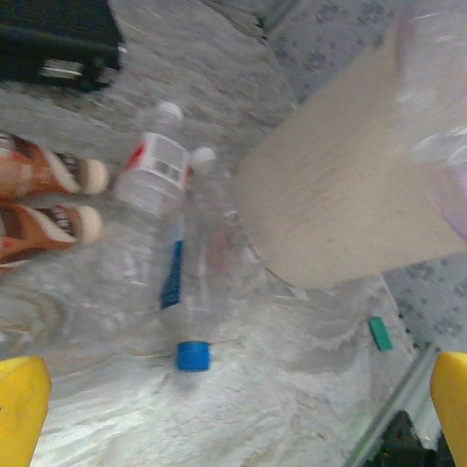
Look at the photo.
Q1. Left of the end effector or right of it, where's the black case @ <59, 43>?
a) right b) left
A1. b) left

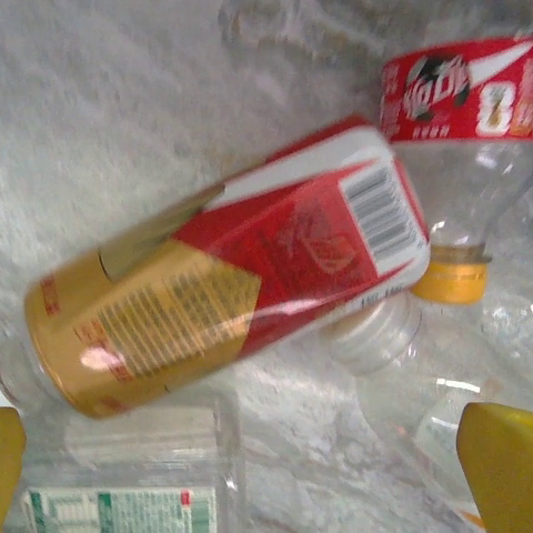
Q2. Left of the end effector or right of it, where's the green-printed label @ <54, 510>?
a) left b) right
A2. a) left

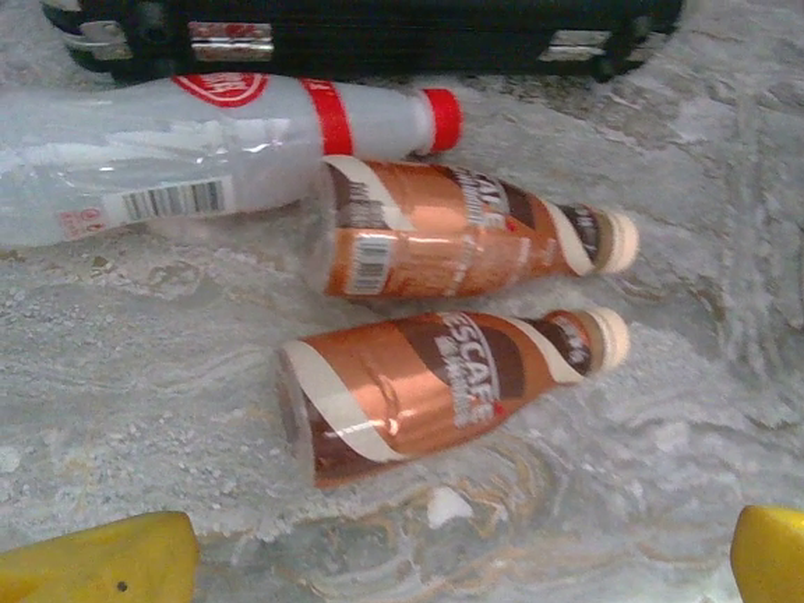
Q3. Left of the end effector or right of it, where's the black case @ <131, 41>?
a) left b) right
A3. a) left

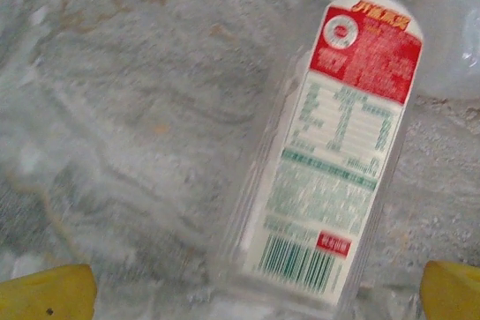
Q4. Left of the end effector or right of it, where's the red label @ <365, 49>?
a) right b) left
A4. a) right

